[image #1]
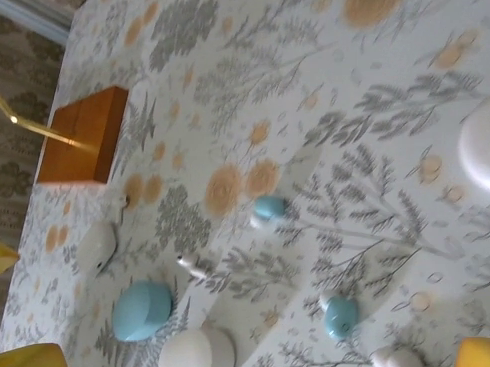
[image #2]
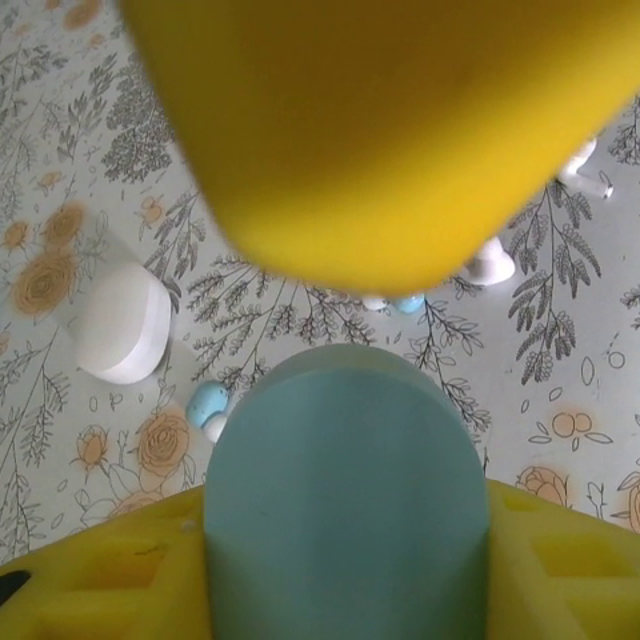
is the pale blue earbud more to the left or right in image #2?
left
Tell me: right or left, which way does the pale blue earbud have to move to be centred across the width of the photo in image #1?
left
